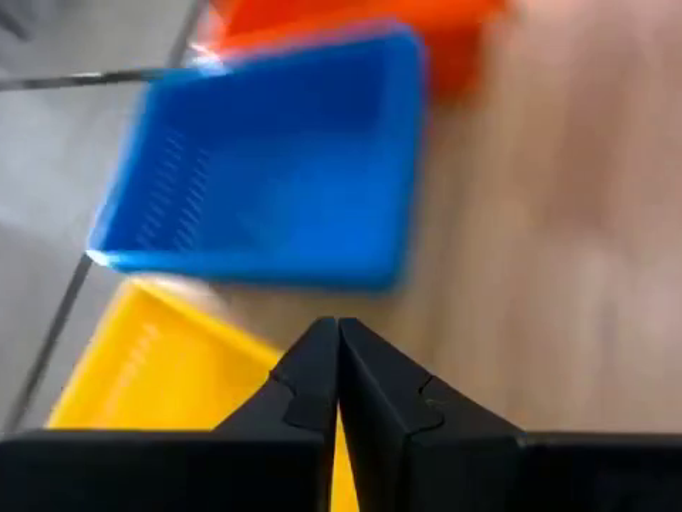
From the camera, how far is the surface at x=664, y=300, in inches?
9.1 inches
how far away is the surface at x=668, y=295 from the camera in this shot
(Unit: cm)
23.1 centimeters
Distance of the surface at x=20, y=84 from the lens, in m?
2.350 meters
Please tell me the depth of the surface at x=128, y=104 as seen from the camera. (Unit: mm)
1876 millimeters
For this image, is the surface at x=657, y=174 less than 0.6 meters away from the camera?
yes
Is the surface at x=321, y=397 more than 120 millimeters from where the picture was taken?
no
